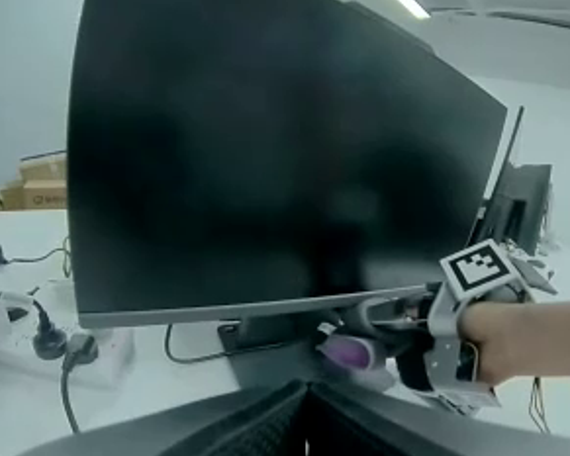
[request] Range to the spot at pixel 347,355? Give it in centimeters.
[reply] around 34.3 cm
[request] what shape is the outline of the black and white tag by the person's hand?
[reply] roughly square
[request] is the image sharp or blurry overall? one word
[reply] Blurry
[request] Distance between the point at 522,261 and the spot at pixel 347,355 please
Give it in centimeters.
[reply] around 136.7 cm
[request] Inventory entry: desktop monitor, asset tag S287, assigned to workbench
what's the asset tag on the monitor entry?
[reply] The monitor's asset tag is S287.
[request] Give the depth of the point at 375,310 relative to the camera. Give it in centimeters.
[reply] around 33.9 cm
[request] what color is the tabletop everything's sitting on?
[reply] The tabletop is white.
